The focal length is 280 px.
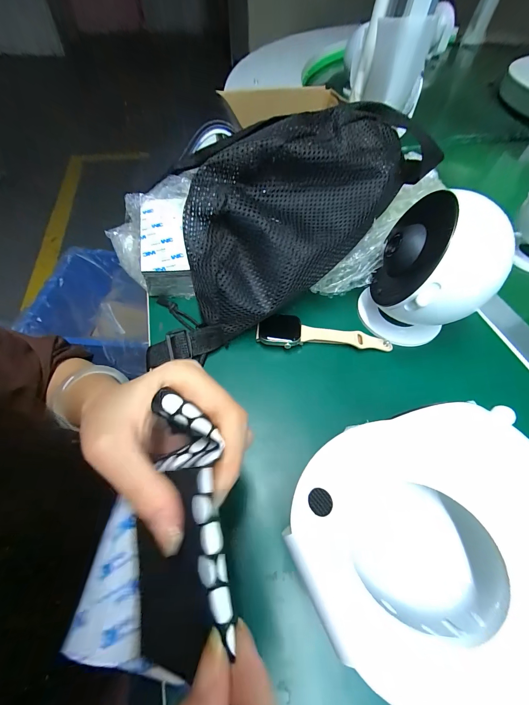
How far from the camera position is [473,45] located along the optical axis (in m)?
1.328

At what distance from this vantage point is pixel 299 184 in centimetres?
24.7

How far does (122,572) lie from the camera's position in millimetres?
141

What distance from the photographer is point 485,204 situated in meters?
0.204

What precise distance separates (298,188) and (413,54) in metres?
0.312

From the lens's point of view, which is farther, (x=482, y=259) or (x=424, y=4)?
(x=424, y=4)

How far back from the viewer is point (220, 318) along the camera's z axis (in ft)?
0.827

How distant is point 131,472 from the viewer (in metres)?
0.115

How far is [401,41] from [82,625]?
2.079 ft

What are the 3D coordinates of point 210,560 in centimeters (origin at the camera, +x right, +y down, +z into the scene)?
(-1.8, 7.1, 9.6)

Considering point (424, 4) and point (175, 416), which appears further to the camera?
point (424, 4)

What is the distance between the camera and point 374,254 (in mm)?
276

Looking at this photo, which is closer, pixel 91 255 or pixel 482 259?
pixel 482 259

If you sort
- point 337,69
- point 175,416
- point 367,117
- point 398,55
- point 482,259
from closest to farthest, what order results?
point 175,416
point 482,259
point 367,117
point 398,55
point 337,69

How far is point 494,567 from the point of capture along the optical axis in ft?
0.278

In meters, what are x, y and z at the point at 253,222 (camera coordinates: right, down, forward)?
(-0.009, -0.104, 0.225)

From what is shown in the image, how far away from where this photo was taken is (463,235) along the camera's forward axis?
0.197 m

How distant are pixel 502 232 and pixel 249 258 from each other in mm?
187

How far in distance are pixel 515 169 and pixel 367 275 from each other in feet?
2.624

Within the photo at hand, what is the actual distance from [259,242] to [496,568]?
0.226 metres

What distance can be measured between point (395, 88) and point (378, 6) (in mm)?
98

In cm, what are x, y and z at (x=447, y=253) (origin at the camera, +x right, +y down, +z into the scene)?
(12.8, -6.9, 19.8)

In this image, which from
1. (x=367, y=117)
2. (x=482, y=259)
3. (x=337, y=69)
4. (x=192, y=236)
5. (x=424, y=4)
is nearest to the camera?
(x=482, y=259)
